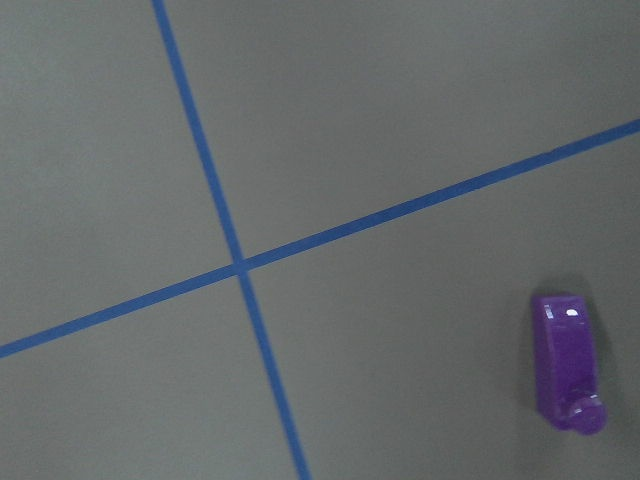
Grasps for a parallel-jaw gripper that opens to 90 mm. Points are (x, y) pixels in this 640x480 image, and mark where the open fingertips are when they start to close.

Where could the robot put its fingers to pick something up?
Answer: [[525, 361], [598, 357]]

